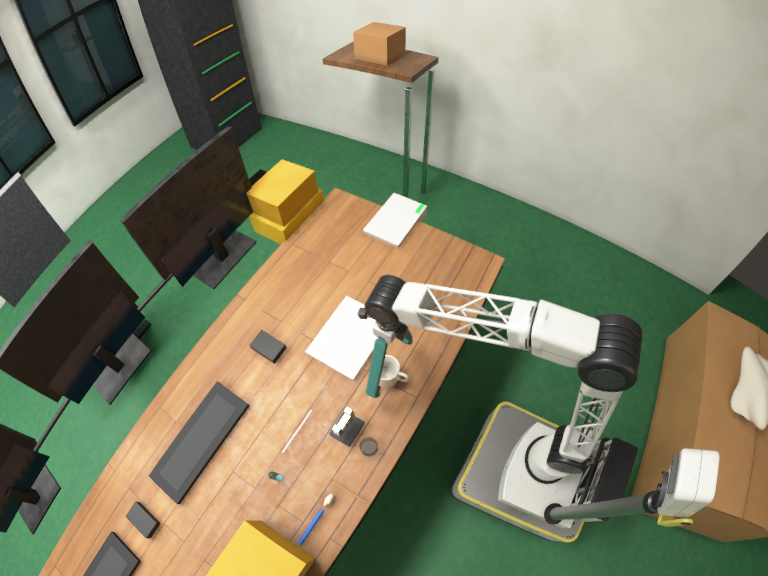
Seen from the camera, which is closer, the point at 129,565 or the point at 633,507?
the point at 633,507

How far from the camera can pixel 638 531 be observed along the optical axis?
1.550 metres

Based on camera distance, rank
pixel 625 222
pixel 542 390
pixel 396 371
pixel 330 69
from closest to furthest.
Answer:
pixel 396 371
pixel 542 390
pixel 625 222
pixel 330 69

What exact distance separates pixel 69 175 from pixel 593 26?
4.320 m

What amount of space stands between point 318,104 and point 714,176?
3.236 metres

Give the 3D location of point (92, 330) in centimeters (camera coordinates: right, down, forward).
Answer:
(-108.8, 15.9, 115.4)

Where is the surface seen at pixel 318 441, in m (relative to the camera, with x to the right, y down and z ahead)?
(-0.221, 0.517, 1.221)

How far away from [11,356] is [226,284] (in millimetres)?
1693

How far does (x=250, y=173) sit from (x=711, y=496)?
137.84 inches

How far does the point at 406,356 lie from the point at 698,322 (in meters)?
1.904

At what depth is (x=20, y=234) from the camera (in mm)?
1352

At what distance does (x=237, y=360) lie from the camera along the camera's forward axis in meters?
1.384

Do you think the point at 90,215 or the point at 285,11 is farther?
the point at 90,215

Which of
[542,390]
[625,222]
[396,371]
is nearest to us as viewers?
[396,371]

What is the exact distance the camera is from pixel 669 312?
91.36 inches

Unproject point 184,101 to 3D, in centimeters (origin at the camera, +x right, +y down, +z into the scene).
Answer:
(-178.7, -167.0, 286.9)

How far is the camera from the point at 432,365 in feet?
4.492

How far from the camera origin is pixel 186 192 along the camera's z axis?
128.9 cm

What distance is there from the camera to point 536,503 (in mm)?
1277

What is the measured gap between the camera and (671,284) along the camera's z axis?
8.053 feet

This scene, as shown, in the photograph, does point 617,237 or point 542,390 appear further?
point 617,237

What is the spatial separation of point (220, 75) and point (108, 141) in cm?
138.6

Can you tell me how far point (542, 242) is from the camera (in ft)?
8.771
